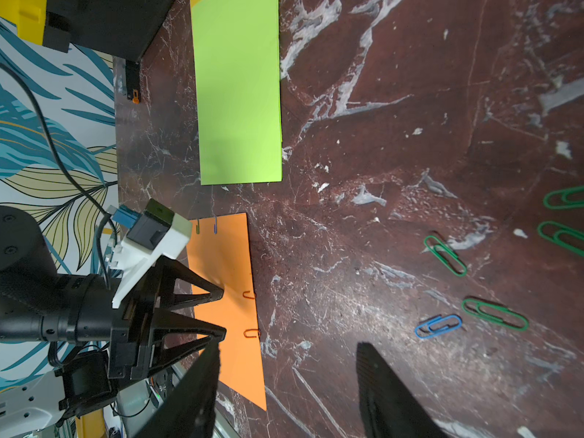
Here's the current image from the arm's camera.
Query: Which side of the image, right or left, is farther from the blue paperclip seen at (425, 327)?
Result: left
Query: If I nudge the blue paperclip seen at (425, 327) horizontally to increase its separation from the gripper, does it move left or right?
Result: right
